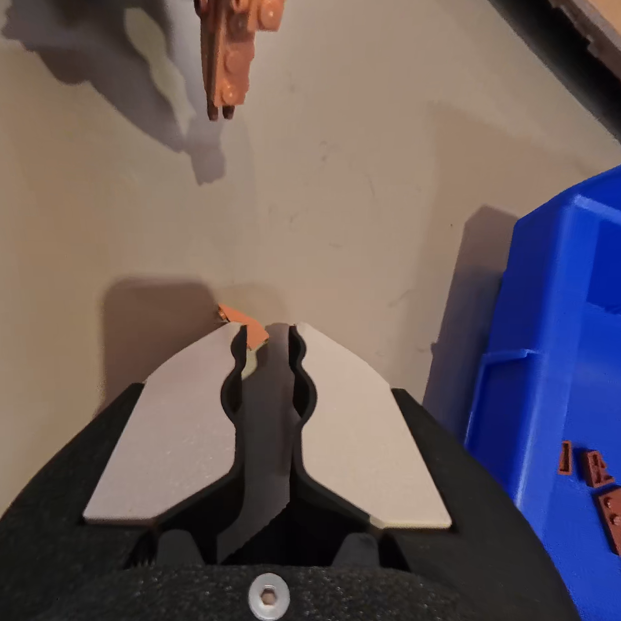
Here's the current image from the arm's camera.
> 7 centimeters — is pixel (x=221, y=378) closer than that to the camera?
No
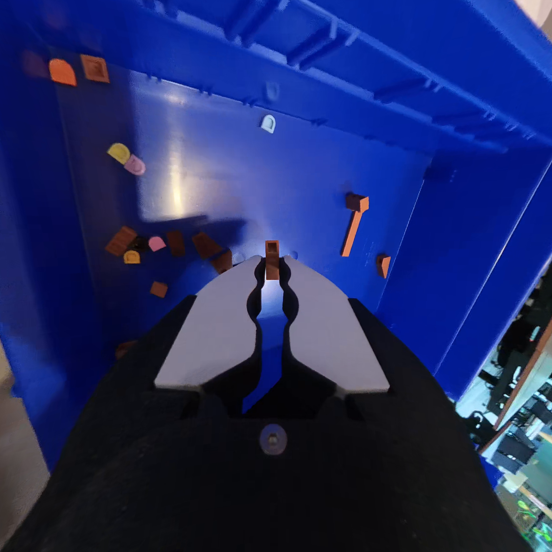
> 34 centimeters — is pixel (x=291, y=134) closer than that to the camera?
Yes
